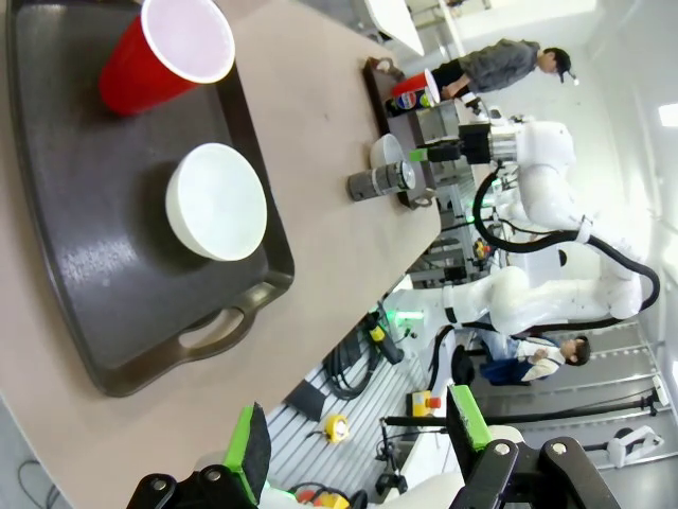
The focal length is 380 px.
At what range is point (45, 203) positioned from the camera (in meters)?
0.237

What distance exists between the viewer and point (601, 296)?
744mm

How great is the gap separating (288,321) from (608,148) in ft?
13.674

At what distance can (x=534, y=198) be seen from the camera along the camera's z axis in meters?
0.673

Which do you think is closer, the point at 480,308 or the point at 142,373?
the point at 142,373

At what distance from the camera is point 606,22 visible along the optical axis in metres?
2.651

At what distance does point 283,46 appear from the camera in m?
0.564

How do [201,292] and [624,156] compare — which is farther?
[624,156]

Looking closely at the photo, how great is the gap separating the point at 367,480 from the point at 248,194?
0.816 meters

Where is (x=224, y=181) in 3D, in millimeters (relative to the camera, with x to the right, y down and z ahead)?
(-108, -74, 347)

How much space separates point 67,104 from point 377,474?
40.52 inches

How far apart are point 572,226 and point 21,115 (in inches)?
32.97

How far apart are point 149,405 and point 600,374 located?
3.953 m

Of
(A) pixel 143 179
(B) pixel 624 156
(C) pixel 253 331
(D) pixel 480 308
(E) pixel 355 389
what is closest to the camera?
(A) pixel 143 179

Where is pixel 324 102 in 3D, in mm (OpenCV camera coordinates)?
(-25, -289, 662)

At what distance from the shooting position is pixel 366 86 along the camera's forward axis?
856 millimetres

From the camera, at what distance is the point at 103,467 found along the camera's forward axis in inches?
9.52

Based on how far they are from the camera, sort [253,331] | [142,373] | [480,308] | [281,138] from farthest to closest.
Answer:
[480,308]
[281,138]
[253,331]
[142,373]

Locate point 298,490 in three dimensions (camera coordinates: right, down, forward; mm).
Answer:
(-77, 441, 645)

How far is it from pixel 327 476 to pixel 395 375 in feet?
1.396

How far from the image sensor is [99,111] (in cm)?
28.4

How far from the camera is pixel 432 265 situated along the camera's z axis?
10.689 feet

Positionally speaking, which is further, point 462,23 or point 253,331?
point 462,23
